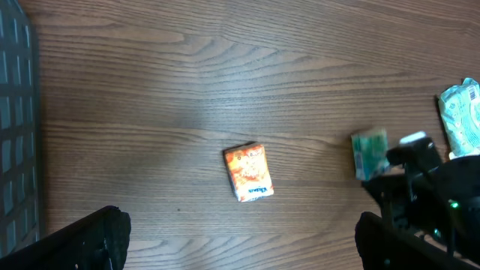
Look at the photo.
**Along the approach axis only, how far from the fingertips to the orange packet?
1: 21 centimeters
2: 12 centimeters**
1

